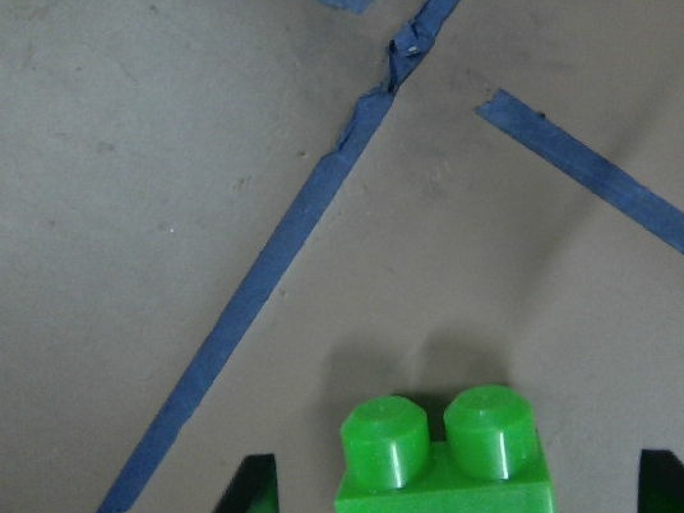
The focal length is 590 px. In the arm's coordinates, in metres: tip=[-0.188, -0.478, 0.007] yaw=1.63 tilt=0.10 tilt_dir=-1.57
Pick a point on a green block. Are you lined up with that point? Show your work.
Green block: pixel (468, 495)
Going straight down, the gripper lands at: (455, 461)
Gap right in the image ≈ 0.004 m
Gap up in the image ≈ -0.007 m
Image right, in the arm's axes = (cos(yaw), sin(yaw)) = (cos(1.63), sin(1.63)) = (-0.059, 0.998)
Image up, in the arm's axes = (-sin(yaw), cos(yaw)) = (-0.998, -0.059)
Move = gap right · image right + gap up · image up = 0.004 · (-0.059, 0.998) + (-0.007) · (-0.998, -0.059) = (0.007, 0.004) m
Goal = tip + move = (-0.188, -0.478) + (0.007, 0.004) = (-0.181, -0.474) m
Length of the move = √(0.007² + 0.004²) = 0.008 m
Lined up (within 0.02 m)? 0.008 < 0.02, so yes
